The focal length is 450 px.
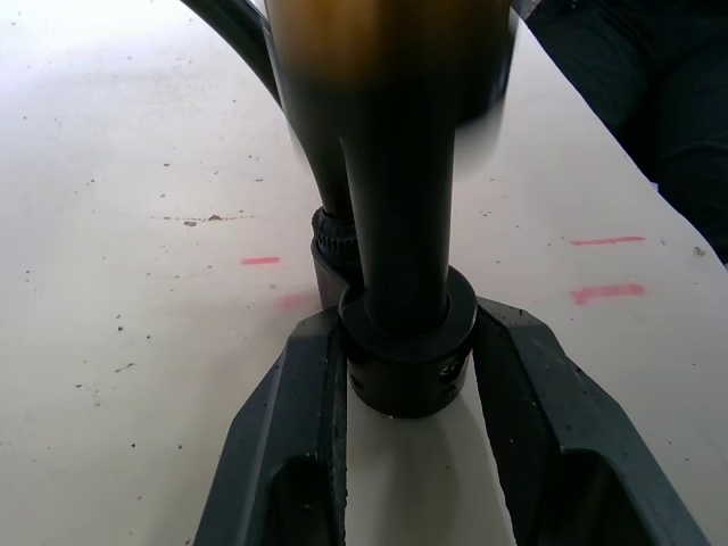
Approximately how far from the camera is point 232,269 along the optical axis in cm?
13.0

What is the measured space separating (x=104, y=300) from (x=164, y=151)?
0.251 ft

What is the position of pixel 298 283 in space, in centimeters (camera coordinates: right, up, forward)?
(-1.9, -0.3, 12.6)

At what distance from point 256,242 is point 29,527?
85mm

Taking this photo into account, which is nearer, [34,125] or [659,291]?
[659,291]

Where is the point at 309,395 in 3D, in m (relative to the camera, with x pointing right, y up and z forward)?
(-0.008, -0.018, 0.065)

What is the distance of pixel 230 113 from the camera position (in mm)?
194

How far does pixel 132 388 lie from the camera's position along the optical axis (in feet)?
0.343

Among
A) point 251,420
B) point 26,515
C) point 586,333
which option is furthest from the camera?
point 586,333

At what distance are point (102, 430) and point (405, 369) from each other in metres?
0.070

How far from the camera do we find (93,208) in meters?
0.150

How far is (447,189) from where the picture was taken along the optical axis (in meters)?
0.063

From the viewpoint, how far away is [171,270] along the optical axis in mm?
129

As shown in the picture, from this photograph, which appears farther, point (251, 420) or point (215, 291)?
point (215, 291)

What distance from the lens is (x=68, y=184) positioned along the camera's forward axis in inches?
6.27

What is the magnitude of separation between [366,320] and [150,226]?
0.093m

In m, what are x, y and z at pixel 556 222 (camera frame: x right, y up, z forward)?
(0.063, 0.017, 0.148)

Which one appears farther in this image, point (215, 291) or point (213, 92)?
point (213, 92)

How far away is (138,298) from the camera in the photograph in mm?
123

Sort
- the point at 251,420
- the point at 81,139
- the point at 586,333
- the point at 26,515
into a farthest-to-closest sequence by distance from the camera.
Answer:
the point at 81,139
the point at 586,333
the point at 26,515
the point at 251,420

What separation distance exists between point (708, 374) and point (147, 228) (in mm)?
163

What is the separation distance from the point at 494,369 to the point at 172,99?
0.193m

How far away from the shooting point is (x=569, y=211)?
15.2 cm
